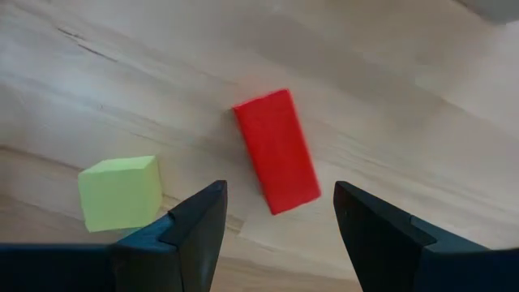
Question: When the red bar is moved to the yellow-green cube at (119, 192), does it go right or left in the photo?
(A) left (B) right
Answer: A

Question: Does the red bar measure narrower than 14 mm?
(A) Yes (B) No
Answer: B

